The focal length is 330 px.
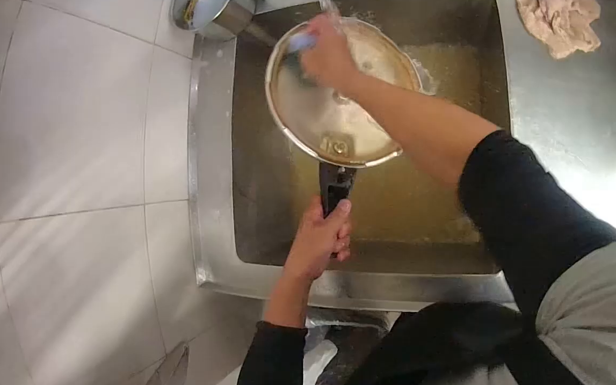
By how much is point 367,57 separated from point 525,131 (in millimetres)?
309

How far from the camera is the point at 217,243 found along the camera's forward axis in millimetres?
673

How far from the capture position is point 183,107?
65.4 cm

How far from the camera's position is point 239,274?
2.158ft

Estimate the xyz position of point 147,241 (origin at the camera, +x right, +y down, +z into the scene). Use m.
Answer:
(-0.303, 0.087, 0.563)

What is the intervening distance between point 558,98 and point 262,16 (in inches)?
23.65

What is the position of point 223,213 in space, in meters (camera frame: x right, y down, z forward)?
(-0.174, 0.041, 0.663)

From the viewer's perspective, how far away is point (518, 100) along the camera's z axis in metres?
0.450

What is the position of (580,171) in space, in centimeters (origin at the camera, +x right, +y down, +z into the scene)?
(44.7, -4.2, 41.3)

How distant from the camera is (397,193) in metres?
0.799

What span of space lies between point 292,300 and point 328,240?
0.321 feet

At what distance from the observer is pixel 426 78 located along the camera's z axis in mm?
557

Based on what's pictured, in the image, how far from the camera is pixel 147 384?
507 millimetres

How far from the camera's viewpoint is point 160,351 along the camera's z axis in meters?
0.555

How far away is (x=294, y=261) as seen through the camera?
0.444m
